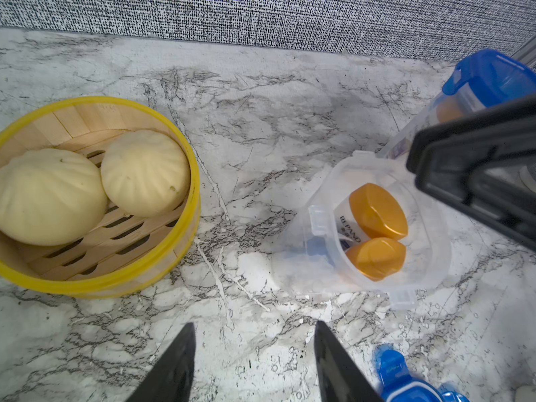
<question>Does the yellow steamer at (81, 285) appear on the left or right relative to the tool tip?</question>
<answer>left</answer>
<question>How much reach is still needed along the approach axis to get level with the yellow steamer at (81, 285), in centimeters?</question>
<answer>5cm</answer>
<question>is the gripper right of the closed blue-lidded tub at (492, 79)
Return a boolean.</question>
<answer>false</answer>
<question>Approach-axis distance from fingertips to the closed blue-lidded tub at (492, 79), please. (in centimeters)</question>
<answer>15cm</answer>
